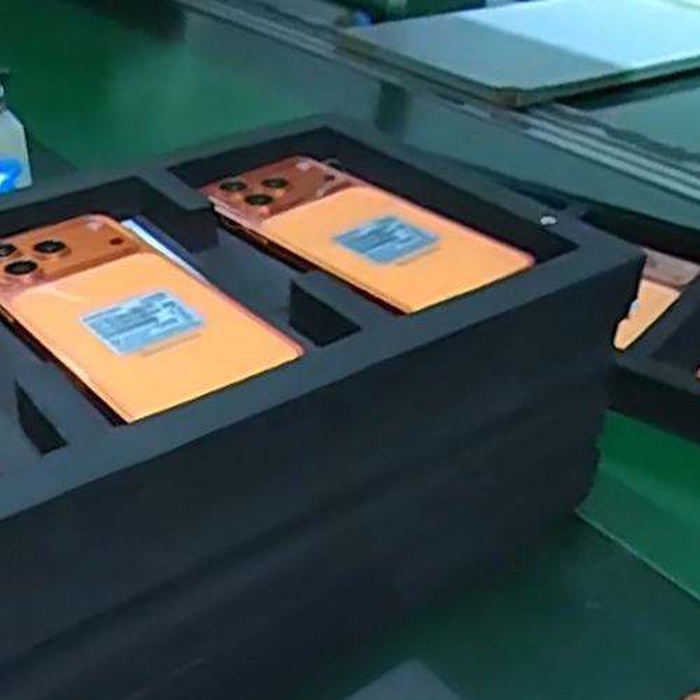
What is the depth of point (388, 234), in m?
0.457
